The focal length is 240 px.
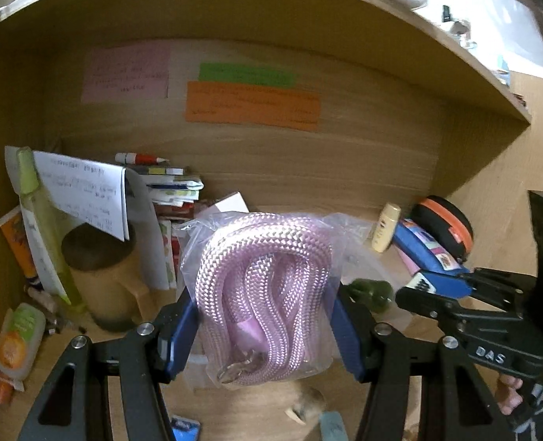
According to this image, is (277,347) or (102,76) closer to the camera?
(277,347)

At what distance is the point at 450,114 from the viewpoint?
385mm

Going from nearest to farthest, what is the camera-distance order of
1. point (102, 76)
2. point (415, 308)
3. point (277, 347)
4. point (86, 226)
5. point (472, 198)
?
point (277, 347)
point (415, 308)
point (86, 226)
point (102, 76)
point (472, 198)

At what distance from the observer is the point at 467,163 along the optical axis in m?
0.364

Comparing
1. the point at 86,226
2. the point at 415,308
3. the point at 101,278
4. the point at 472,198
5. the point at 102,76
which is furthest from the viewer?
the point at 472,198

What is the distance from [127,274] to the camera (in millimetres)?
201

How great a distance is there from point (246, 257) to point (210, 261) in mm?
16

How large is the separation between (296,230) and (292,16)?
231 millimetres

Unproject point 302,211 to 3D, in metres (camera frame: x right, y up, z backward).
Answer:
(0.055, 0.017, -0.431)

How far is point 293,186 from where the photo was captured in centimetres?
40.7

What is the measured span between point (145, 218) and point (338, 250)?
0.215m

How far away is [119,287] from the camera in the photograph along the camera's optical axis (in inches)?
7.80

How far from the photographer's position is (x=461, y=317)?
0.112 metres

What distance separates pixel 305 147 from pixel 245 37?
198 mm

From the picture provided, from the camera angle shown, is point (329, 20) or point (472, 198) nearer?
point (329, 20)

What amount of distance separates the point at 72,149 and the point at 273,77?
33.8 cm

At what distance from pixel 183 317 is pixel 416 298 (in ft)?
0.528

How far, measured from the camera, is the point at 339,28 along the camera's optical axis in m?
0.199

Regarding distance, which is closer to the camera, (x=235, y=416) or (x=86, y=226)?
(x=235, y=416)

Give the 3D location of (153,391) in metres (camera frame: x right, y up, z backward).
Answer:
(-0.032, -0.047, -0.049)

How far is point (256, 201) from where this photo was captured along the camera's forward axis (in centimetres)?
40.2

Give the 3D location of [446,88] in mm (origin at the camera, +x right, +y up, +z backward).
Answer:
(309, 232, -295)

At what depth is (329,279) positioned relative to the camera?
11.0 centimetres
